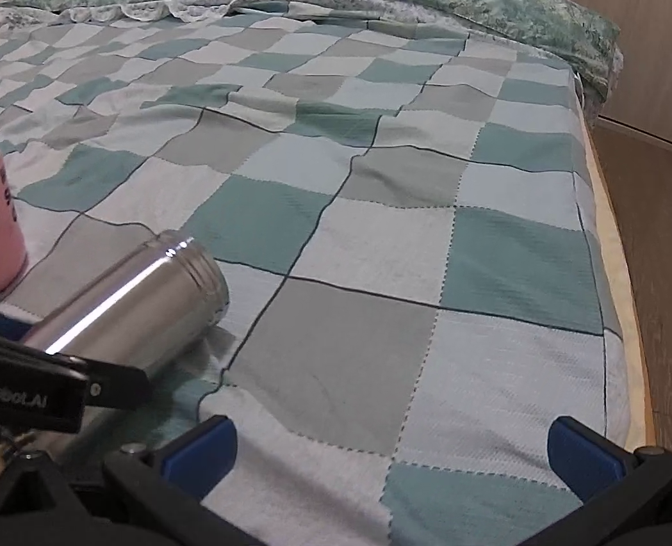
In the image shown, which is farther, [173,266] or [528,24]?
[528,24]

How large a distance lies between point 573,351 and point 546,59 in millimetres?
726

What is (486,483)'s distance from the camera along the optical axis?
0.631ft

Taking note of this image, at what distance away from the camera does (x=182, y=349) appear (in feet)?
0.785

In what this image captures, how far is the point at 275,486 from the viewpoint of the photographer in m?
0.191

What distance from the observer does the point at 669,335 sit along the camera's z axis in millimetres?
997

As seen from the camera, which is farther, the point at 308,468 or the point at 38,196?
the point at 38,196

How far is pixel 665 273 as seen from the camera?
1.183 meters

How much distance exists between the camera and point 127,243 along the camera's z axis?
337mm

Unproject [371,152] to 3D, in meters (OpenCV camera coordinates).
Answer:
(0.031, -0.113, 0.438)

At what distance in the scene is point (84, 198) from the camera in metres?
0.387

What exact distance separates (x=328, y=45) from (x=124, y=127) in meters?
0.409

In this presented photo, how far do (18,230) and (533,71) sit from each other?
736 millimetres

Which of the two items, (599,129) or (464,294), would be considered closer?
(464,294)

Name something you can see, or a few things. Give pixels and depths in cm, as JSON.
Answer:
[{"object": "checked blanket", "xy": [393, 230], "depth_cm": 34.3}, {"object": "steel cup", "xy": [137, 306], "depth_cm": 21.7}]

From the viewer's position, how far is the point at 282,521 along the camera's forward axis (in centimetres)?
17.7

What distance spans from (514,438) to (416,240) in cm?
16.2

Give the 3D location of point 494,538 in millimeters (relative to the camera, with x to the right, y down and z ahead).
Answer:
(65, 112, 171)
